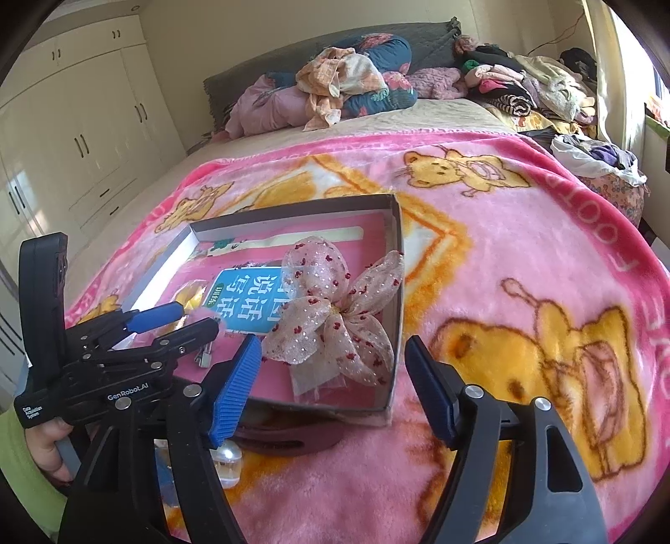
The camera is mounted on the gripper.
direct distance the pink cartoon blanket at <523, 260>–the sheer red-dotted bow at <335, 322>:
193 millimetres
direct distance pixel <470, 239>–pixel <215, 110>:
2451 millimetres
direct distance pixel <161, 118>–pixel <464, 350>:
3198 millimetres
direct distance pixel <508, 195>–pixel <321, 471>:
374 millimetres
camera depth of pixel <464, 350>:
156 millimetres
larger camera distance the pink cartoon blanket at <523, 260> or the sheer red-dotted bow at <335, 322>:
the pink cartoon blanket
